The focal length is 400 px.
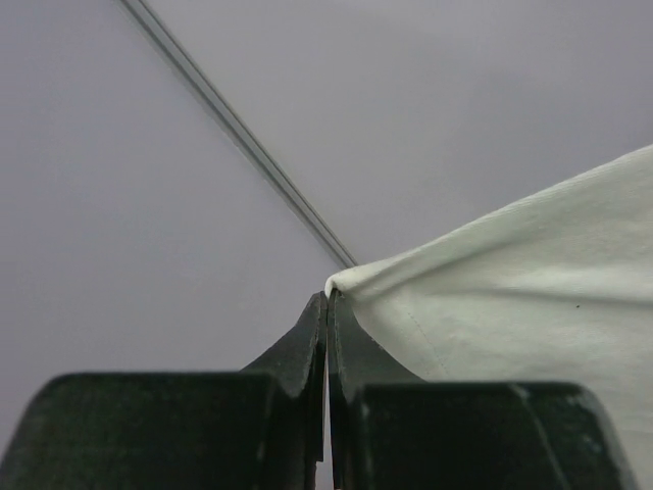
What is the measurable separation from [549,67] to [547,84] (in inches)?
1.10

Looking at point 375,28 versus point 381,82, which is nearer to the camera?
point 375,28

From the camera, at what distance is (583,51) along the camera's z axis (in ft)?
2.11

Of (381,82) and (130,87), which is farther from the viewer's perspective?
(381,82)

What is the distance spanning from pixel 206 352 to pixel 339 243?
1.570 ft

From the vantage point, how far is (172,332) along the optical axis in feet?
1.66

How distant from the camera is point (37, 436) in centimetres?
3.1

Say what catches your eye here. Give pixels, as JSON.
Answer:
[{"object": "white t-shirt", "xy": [510, 296]}]

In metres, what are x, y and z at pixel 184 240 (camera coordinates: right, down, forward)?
(-0.204, -0.009, 0.549)

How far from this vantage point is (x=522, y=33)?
0.63 metres

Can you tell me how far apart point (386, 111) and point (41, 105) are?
1.698ft

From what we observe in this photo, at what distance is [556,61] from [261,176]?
0.55m

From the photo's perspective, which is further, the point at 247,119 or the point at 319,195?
the point at 319,195

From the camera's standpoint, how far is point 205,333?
530mm

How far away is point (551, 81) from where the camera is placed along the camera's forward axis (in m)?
0.68

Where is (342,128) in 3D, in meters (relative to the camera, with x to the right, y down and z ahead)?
(0.019, -0.223, 0.752)

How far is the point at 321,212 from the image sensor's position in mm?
889

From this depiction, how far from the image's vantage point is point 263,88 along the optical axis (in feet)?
2.31
